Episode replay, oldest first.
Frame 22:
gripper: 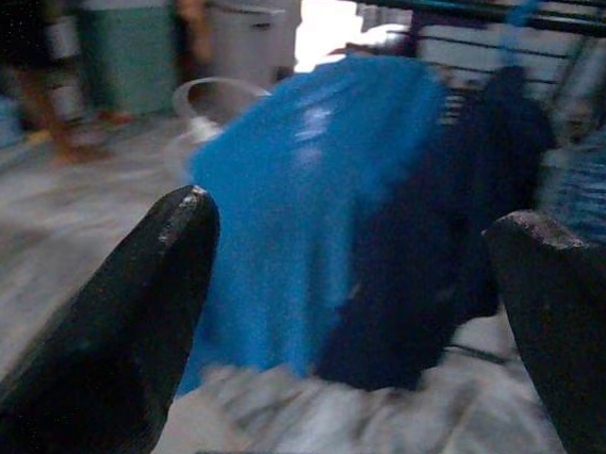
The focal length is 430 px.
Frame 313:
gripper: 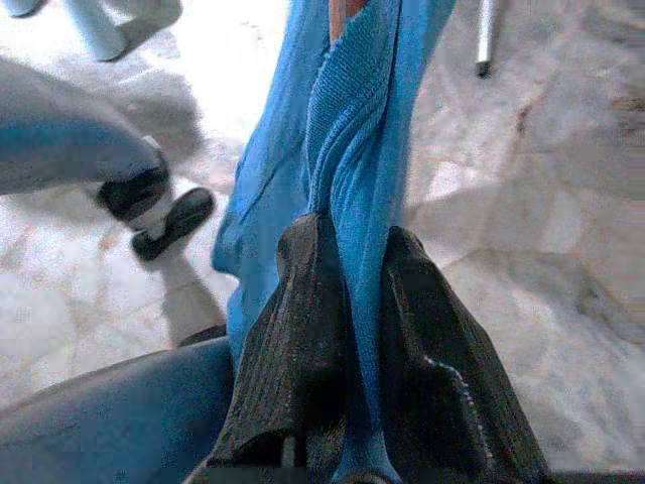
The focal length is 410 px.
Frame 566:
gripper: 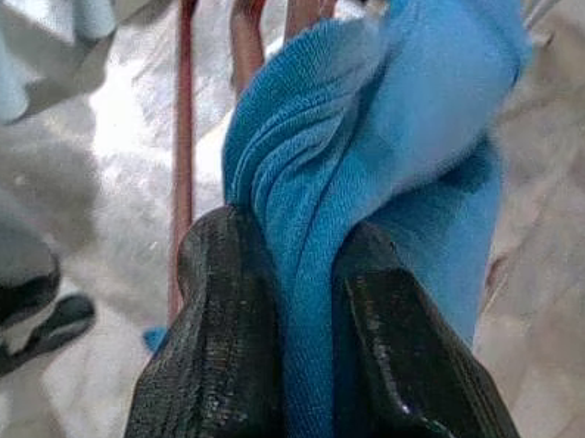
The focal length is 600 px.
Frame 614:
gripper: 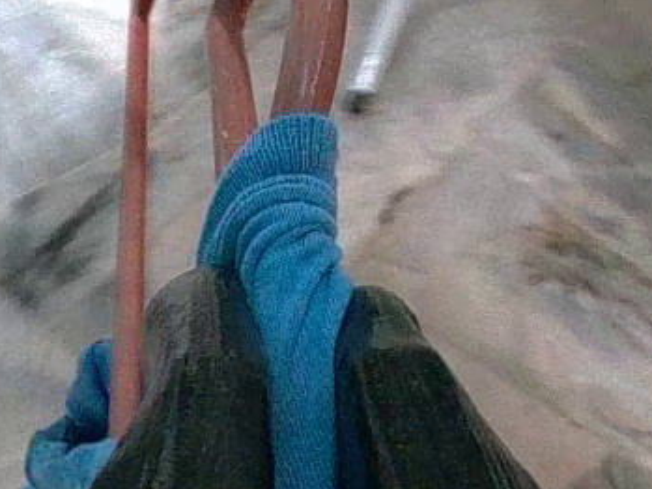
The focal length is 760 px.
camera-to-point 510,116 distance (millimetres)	1188
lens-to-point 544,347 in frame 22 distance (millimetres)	80
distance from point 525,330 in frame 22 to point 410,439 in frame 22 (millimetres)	932
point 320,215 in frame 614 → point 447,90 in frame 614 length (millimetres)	1082
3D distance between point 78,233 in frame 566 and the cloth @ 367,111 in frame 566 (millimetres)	966
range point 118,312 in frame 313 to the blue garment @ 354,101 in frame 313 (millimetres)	822
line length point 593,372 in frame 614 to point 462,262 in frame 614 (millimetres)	272
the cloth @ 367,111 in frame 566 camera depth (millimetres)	97
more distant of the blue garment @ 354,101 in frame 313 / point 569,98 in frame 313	point 569,98 in frame 313
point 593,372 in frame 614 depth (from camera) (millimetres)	1156
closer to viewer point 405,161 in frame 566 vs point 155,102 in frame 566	point 405,161 in frame 566
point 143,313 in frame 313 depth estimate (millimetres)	781
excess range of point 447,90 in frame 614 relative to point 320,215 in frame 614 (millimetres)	1047
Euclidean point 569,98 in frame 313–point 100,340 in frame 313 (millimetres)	1135
